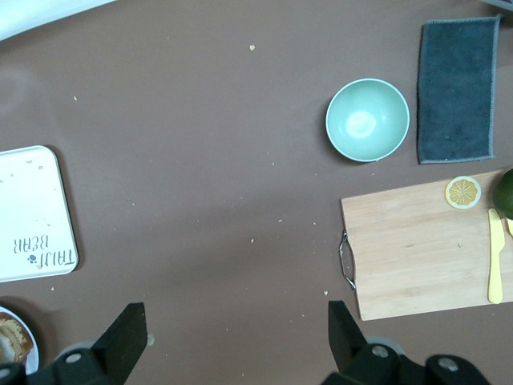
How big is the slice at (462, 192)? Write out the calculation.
Physical span ≈ 6.1 cm
Edge pixels: (445, 192), (481, 192)
Span in the image = 481 - 445 = 36 px
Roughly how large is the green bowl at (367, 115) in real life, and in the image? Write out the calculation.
Physical span ≈ 13.2 cm
Edge pixels: (326, 120), (409, 120)
Span in the image = 409 - 326 = 83 px
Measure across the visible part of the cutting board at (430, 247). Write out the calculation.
Physical span ≈ 23.6 cm
Edge pixels: (355, 260), (489, 238)
Span in the image = √((489 - 355)² + (260 - 238)²) = 136 px
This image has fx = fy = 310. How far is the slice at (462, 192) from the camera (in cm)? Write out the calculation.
Depth = focal length × physical span / span in the image = 310 × 6.1 / 36 = 52.5 cm
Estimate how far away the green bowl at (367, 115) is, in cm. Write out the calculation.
Depth = focal length × physical span / span in the image = 310 × 13.2 / 83 = 49.3 cm
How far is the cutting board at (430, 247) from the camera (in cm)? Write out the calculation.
Depth = focal length × physical span / span in the image = 310 × 23.6 / 136 = 53.8 cm
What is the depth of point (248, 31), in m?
0.55
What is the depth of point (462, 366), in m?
0.09
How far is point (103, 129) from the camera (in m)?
0.60
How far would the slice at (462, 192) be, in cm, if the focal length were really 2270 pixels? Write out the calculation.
Depth = focal length × physical span / span in the image = 2270 × 6.1 / 36 = 384.6 cm
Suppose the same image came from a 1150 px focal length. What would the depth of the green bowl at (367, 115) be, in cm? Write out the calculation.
Depth = focal length × physical span / span in the image = 1150 × 13.2 / 83 = 182.9 cm
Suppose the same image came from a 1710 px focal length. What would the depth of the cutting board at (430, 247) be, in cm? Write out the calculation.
Depth = focal length × physical span / span in the image = 1710 × 23.6 / 136 = 296.7 cm
